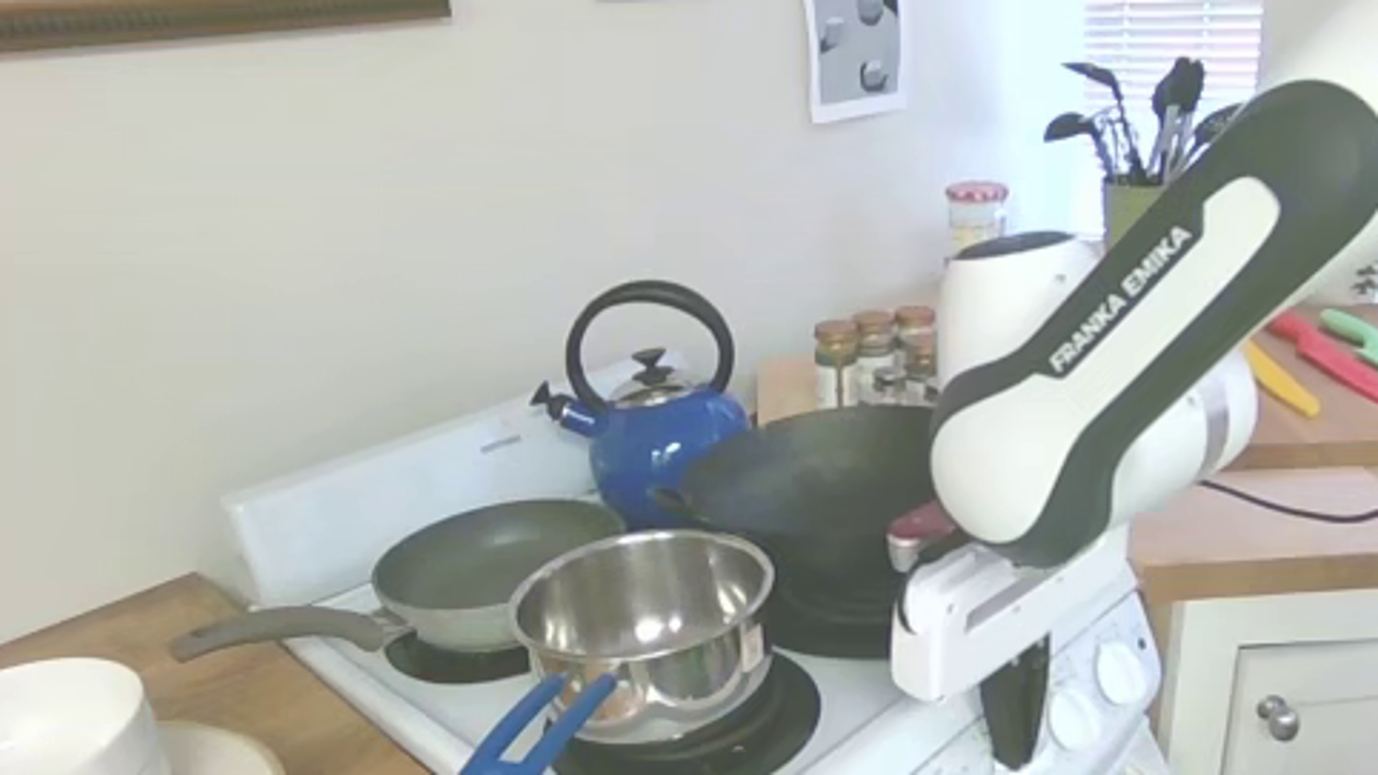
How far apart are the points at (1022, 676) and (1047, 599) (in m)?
0.054
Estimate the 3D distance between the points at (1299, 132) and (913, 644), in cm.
35.2
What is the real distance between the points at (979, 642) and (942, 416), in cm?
18.6
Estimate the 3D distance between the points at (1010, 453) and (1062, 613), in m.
0.253
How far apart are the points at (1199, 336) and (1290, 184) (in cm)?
6.4
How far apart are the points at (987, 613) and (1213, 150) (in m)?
0.325
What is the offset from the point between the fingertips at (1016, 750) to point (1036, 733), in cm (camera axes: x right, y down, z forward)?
1.1, -1.4, -1.0
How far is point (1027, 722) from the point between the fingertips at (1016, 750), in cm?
3.2
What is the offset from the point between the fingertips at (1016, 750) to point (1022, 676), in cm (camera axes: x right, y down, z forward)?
-0.6, -5.8, -3.8
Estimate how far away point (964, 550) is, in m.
0.656
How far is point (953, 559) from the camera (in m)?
0.650
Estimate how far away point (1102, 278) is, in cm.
45.7
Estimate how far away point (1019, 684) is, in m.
0.715
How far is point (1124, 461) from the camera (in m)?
0.493
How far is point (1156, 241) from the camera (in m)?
0.436
